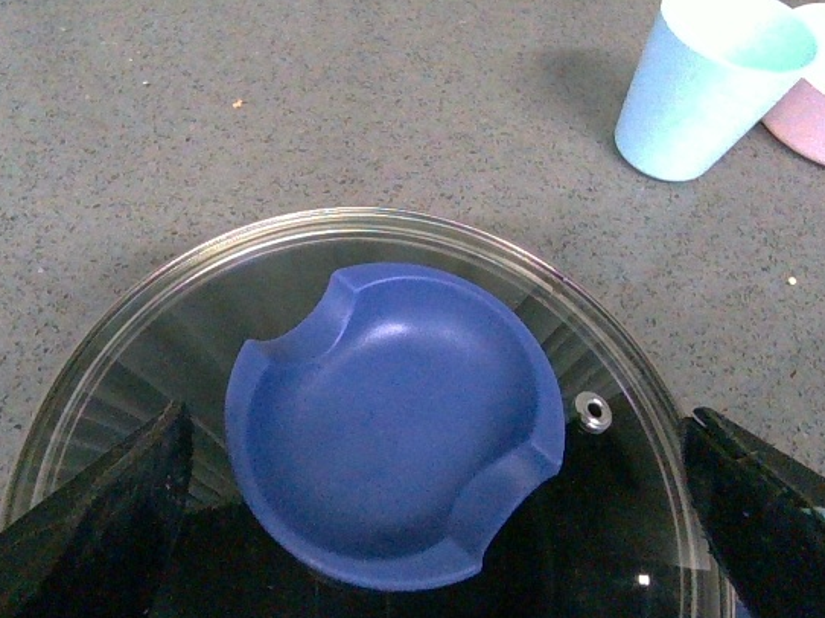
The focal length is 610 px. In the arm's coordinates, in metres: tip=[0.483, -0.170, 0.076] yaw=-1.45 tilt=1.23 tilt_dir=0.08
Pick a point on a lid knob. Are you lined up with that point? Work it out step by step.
Lid knob: pixel (391, 419)
Going straight down, the gripper lands at: (423, 439)
Gap right in the image ≈ -0.006 m
Gap up in the image ≈ 0.004 m
Image right, in the arm's axes = (cos(yaw), sin(yaw)) = (cos(-1.45), sin(-1.45)) = (0.121, -0.993)
Image up, in the arm's axes = (-sin(yaw), cos(yaw)) = (0.993, 0.121)
Move = gap right · image right + gap up · image up = -0.006 · (0.121, -0.993) + 0.004 · (0.993, 0.121) = (0.003, 0.006) m
Target = tip + move = (0.483, -0.170) + (0.003, 0.006) = (0.486, -0.164) m
Length of the move = √(0.003² + 0.006²) = 0.007 m
Lined up (within 0.02 m)? 0.007 < 0.02, so yes
